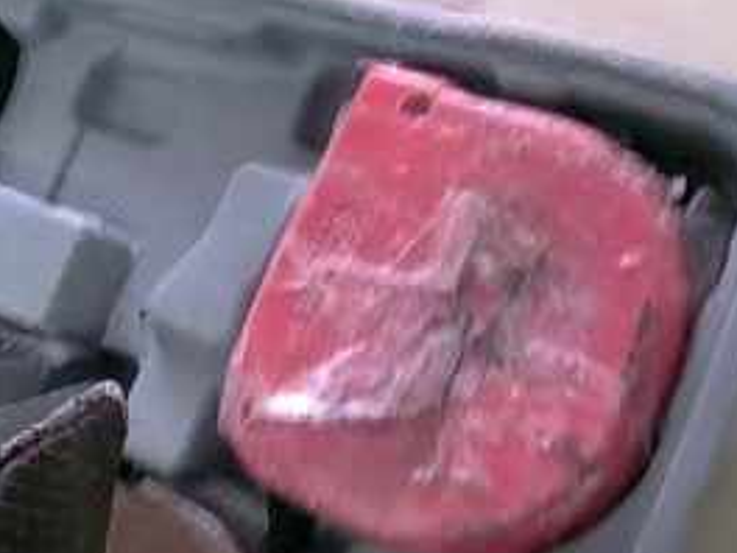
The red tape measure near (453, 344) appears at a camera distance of 126 millimeters.
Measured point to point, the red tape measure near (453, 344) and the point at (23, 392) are 78 millimeters apart.
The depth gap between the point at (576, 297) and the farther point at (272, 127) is 49 millimeters.
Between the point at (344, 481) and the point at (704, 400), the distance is 43 millimeters.
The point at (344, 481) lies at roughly 129 millimeters from the camera.
